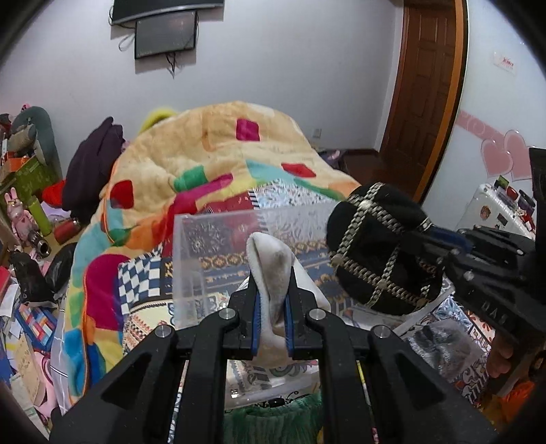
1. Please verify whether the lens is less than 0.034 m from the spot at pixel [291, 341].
no
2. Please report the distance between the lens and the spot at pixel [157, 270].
Estimated at 22 cm.
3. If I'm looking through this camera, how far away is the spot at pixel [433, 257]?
Close to 12 cm.
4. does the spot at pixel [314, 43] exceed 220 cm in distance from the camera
no
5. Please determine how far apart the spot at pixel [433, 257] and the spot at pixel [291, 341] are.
12 cm or so.
